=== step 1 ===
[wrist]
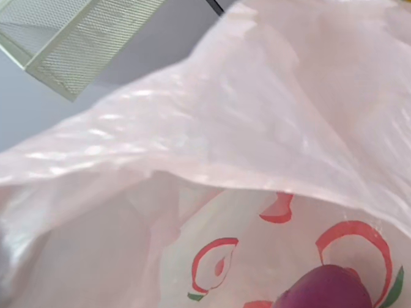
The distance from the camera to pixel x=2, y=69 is 56.3 cm.
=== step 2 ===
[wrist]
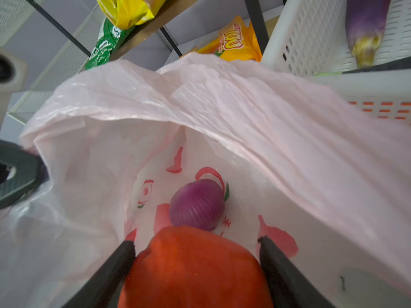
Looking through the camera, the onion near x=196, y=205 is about 20.1 cm away.
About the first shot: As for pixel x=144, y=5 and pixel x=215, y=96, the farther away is pixel x=144, y=5.
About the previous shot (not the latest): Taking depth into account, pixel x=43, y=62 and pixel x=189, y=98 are 36.8 cm apart.
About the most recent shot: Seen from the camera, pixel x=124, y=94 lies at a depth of 8.7 cm.
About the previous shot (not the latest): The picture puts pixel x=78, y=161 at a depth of 11.0 cm.
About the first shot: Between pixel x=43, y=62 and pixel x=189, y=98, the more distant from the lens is pixel x=43, y=62.
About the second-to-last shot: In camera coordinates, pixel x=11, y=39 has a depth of 53.5 cm.
